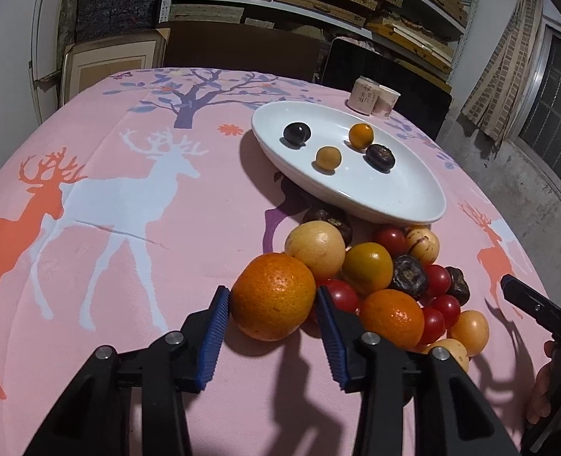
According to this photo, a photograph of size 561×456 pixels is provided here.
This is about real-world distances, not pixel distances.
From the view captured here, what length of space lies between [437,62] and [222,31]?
1369 mm

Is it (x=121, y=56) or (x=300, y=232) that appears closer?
(x=300, y=232)

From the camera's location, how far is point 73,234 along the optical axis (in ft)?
0.426

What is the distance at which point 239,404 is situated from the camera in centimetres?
9.8

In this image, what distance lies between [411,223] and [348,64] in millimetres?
1292

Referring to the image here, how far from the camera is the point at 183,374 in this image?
59mm

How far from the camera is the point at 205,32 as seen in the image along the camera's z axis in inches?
35.82

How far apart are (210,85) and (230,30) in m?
0.900

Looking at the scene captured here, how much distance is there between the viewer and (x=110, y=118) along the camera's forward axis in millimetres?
245

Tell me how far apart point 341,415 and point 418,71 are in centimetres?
178.4

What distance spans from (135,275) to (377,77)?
1.517 m

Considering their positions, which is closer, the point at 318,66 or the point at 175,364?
the point at 175,364

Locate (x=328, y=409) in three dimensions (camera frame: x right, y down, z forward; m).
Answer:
(0.028, 0.101, 0.106)

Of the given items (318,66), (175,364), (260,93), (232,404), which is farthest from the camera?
(318,66)

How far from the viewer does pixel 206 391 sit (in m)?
0.099

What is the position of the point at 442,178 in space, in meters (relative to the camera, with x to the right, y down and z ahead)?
(0.317, -0.098, 0.390)

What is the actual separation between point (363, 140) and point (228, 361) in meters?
0.314

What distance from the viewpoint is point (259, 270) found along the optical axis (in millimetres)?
106

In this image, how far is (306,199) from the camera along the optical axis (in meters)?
0.226

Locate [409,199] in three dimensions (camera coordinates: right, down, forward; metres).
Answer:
(0.161, -0.036, 0.272)

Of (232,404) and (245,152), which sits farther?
(245,152)

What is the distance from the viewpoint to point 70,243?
0.125 m

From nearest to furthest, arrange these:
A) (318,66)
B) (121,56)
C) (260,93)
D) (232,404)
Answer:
(232,404), (260,93), (121,56), (318,66)
